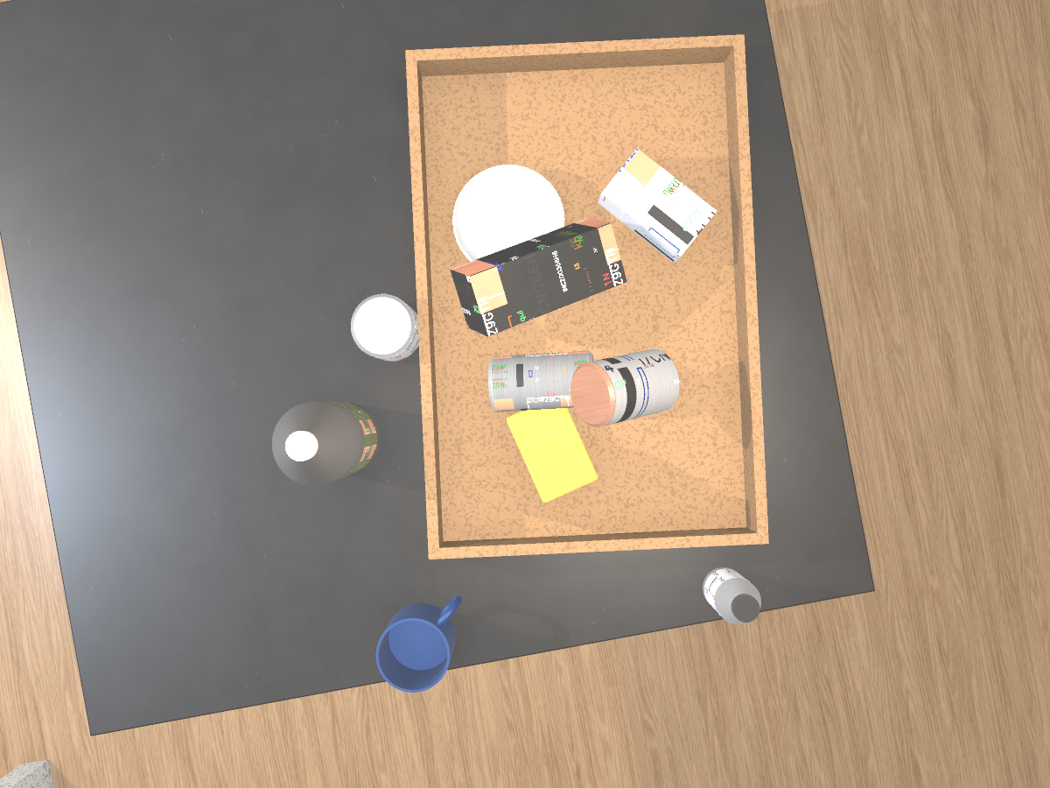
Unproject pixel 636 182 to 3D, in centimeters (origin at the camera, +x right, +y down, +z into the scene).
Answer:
(13.1, -24.9, 148.1)

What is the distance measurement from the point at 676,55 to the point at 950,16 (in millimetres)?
1131

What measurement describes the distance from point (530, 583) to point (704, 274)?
0.437 meters

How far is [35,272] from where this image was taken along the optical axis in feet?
5.103

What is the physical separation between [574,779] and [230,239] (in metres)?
1.322

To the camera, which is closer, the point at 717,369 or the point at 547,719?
the point at 717,369

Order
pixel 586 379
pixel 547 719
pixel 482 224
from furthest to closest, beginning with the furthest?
pixel 547 719 > pixel 482 224 > pixel 586 379

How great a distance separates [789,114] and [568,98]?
97.1cm

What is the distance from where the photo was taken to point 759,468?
147.8 cm

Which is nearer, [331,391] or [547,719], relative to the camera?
[331,391]

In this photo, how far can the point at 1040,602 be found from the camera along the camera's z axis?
2.388 m

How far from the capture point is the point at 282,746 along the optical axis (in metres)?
2.386

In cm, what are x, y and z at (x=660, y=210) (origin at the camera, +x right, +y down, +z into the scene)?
(15.9, -21.6, 148.1)

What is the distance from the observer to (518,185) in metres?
1.541

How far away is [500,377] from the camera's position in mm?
1467

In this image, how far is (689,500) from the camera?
155.0 centimetres

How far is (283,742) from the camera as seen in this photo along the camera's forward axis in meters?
2.386
